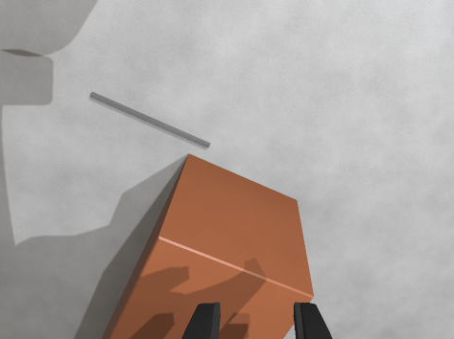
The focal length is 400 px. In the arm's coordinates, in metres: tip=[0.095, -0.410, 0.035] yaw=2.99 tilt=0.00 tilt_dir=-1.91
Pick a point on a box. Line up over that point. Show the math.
Box: at (212, 260)
Spot straight below the gripper: (256, 163)
Gap right in the image ≈ -0.021 m
Gap up in the image ≈ -0.005 m
Image right, in the arm's axes = (cos(yaw), sin(yaw)) = (cos(2.99), sin(2.99)) = (-0.989, 0.151)
Image up, in the arm's axes = (-sin(yaw), cos(yaw)) = (-0.151, -0.989)
Move = gap right × image right + gap up × image up = -0.021 × (-0.989, 0.151) + (-0.005) × (-0.151, -0.989) = (0.022, 0.002) m
Target = tip + move = (0.095, -0.410) + (0.022, 0.002) = (0.117, -0.408) m
Distance to move = √(0.022² + 0.002²) = 0.022 m
Already lined up (within 0.02 m)? 0.022 ≥ 0.02, so no
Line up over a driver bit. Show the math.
Driver bit: at (149, 119)
Spot straight below the gripper: (256, 163)
Gap right in the image ≈ -0.068 m
Gap up in the image ≈ 0.033 m
Image right, in the arm's axes = (cos(yaw), sin(yaw)) = (cos(2.99), sin(2.99)) = (-0.989, 0.151)
Image up, in the arm's axes = (-sin(yaw), cos(yaw)) = (-0.151, -0.989)
Move = gap right × image right + gap up × image up = -0.068 × (-0.989, 0.151) + 0.033 × (-0.151, -0.989) = (0.062, -0.043) m
Target = tip + move = (0.095, -0.410) + (0.062, -0.043) = (0.157, -0.453) m
Distance to move = √(0.062² + (-0.043)²) = 0.075 m
Already lined up (within 0.02 m)? 0.075 ≥ 0.02, so no
